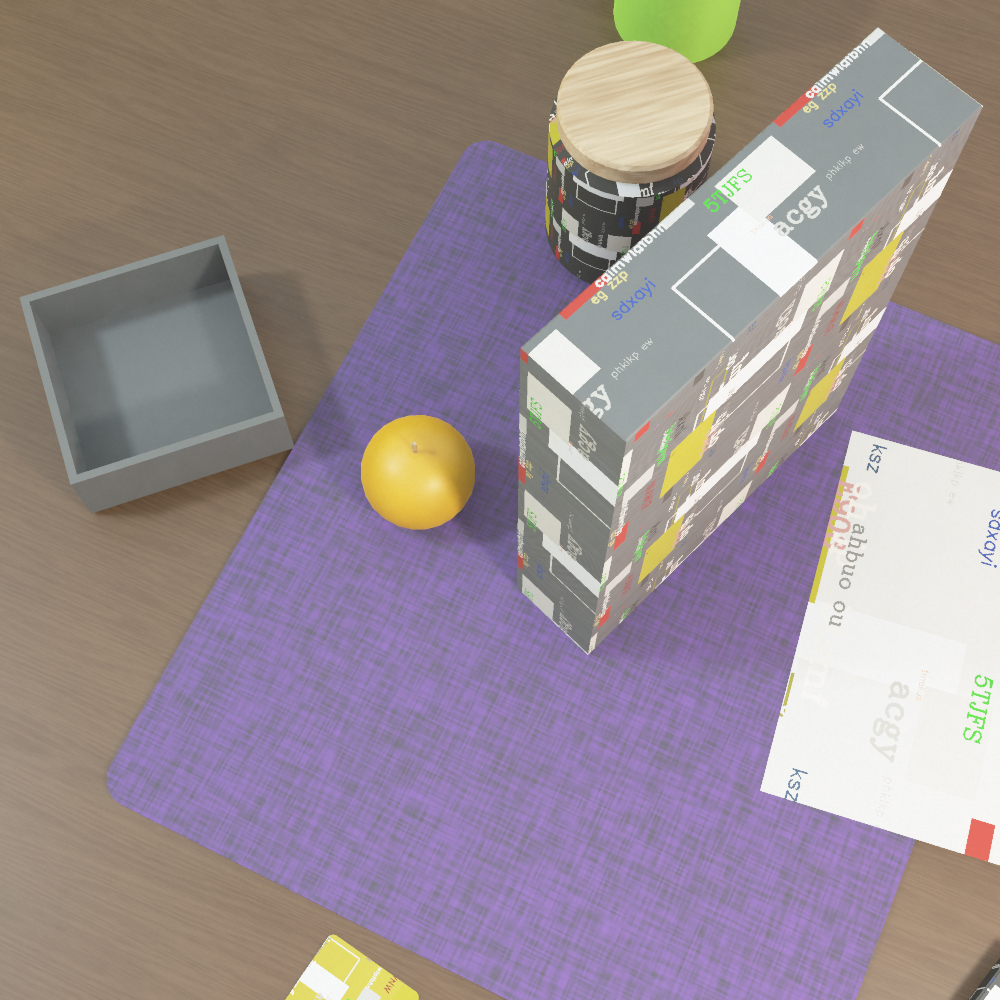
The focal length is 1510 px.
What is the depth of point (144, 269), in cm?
83.7
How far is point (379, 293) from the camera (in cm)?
87.8
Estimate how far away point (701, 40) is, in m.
0.916
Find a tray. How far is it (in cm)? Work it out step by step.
Position in the image: (154, 374)
Edge pixels: (118, 267), (187, 481)
Span in the image = sqrt((187 - 118)^2 + (481 - 267)^2) = 225 px
True span: about 12.5 cm
Depth = focal length * true span / span in the image = 1510 * 12.5 / 225 = 83.9 cm
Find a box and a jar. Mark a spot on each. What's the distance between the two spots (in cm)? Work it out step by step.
Box: pixel (724, 335), depth: about 54.8 cm
Jar: pixel (623, 151), depth: about 76.4 cm
Gap across the image: about 11.8 cm
Depth gap = 76.4 - 54.8 = 21.6 cm
Straight-line distance = sqrt(gap across the image^2 + depth gap^2) = sqrt(11.8^2 + 21.6^2) = 24.6 cm
